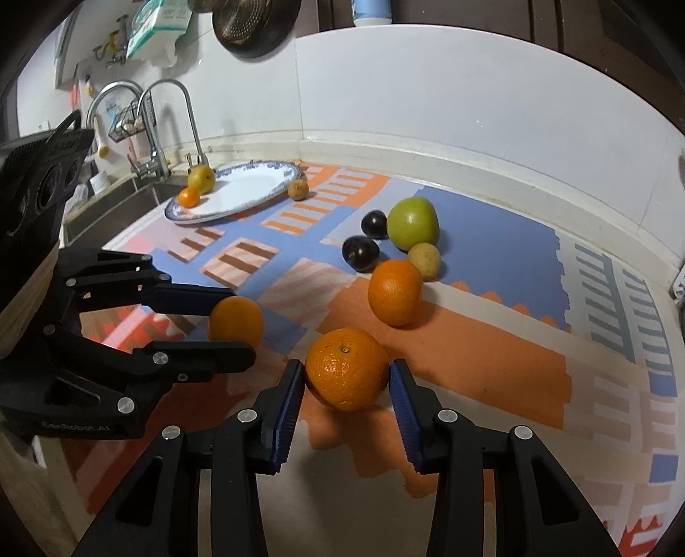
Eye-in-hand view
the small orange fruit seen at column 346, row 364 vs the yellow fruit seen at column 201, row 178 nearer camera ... The small orange fruit.
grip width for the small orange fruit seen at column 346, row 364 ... 38 millimeters.
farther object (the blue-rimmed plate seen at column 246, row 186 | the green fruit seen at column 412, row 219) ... The blue-rimmed plate.
